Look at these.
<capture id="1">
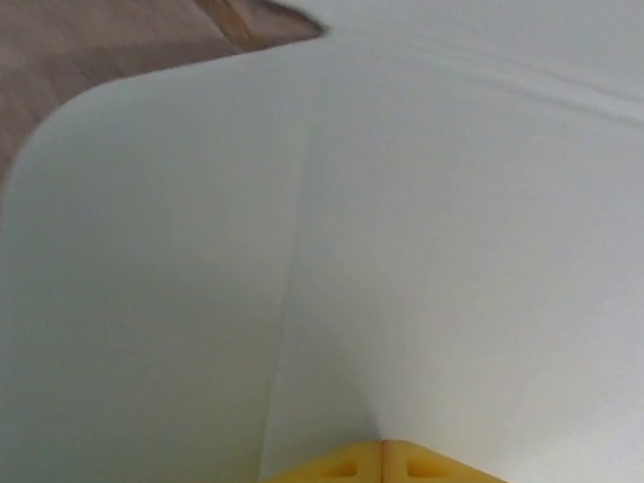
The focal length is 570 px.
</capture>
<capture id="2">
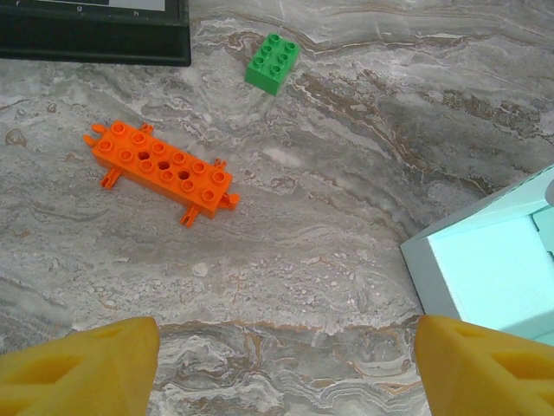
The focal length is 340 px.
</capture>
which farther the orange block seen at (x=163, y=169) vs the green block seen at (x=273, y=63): The green block.
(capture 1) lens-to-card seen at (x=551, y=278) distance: 97 mm.
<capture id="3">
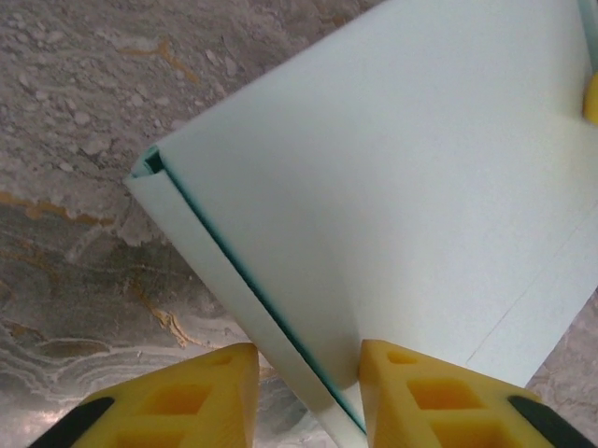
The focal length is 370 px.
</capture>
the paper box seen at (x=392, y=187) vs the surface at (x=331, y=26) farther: The surface at (x=331, y=26).
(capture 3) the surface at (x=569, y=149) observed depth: 136 mm.
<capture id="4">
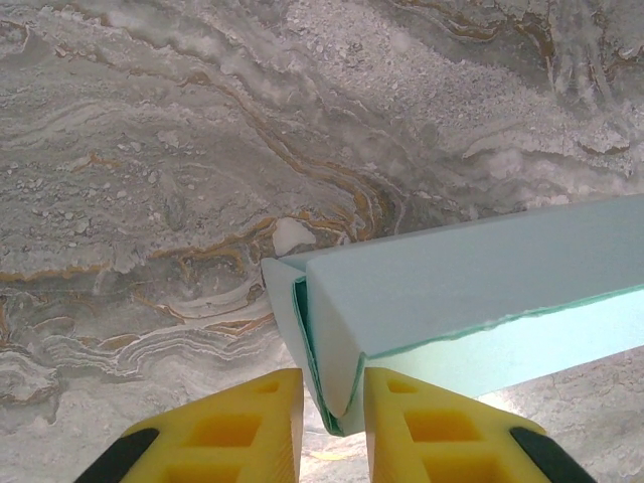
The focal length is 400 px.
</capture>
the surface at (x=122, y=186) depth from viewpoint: 186 mm.
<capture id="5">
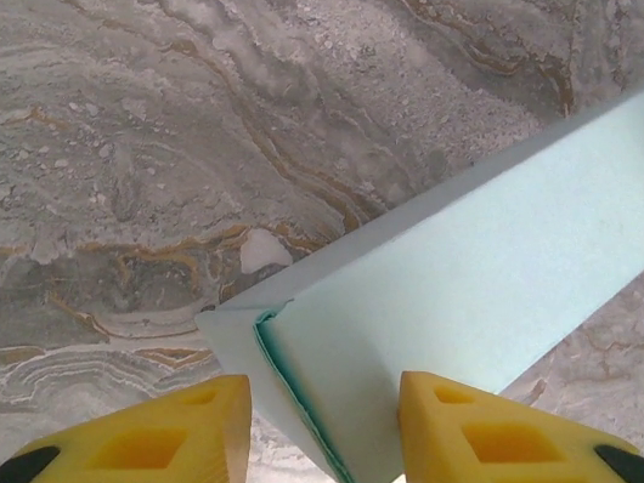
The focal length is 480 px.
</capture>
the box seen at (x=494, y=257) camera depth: 112 mm.
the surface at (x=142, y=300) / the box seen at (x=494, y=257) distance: 127 mm.
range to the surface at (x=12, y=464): 62 mm.
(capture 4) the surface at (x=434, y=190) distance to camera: 220 mm.
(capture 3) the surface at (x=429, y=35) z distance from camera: 102 mm.
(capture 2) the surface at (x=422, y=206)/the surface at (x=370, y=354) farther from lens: The surface at (x=422, y=206).
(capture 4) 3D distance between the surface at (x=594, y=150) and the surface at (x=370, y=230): 158 mm.
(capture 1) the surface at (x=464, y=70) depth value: 91 mm.
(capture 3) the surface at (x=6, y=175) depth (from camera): 89 mm.
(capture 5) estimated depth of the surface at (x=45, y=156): 171 mm.
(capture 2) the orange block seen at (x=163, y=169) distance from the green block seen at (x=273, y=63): 135 mm.
